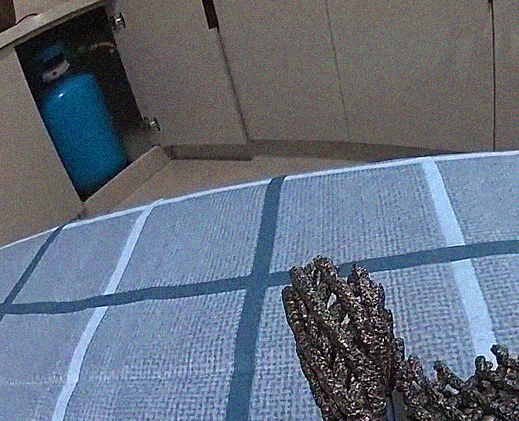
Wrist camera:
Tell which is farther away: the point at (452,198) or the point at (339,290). the point at (452,198)
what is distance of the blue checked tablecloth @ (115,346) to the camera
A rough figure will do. approx. 22 centimeters
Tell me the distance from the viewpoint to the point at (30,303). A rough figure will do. approx. 29 centimeters
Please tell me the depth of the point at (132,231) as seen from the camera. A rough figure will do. approx. 32 centimeters
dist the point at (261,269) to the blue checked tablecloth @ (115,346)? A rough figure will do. approx. 9 centimeters
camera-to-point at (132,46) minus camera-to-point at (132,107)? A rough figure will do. approx. -26 centimeters
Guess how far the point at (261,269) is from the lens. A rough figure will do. approx. 24 centimeters
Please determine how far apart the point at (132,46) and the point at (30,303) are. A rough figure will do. approx. 145 centimeters
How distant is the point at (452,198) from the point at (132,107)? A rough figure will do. approx. 173 centimeters
